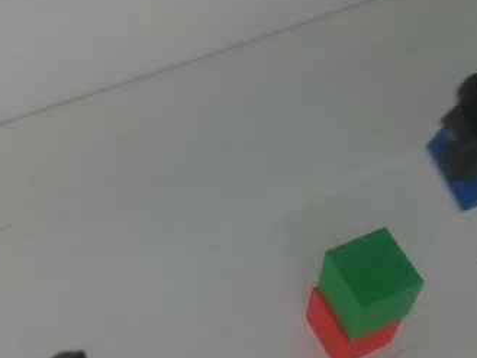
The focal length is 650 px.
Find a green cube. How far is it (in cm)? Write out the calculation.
Location: (370, 284)
Edges: (328, 302), (409, 262)
Apparent size = sqrt((409 - 328)^2 + (302 - 262)^2) = 90 px
Real size: about 6.5 cm
Depth = focal length * real size / apparent size = 650 * 6.5 / 90 = 46.9 cm
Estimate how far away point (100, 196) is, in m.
0.604
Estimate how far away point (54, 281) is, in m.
0.552
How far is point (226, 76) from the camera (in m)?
0.697
